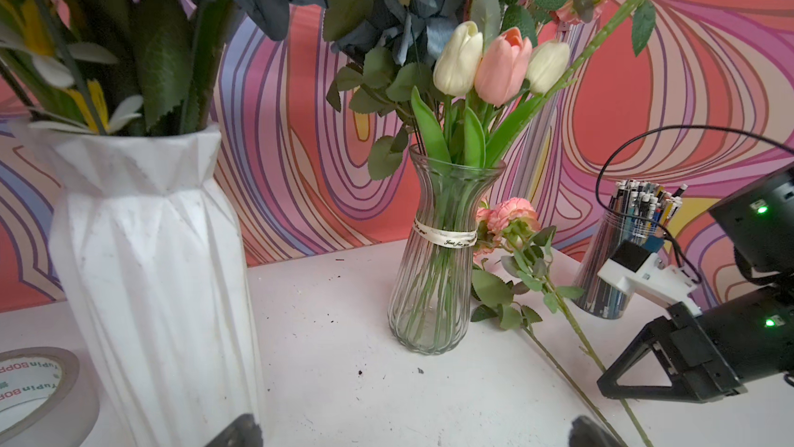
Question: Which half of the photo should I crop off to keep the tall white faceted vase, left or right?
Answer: right

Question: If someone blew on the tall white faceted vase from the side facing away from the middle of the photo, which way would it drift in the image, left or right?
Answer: right

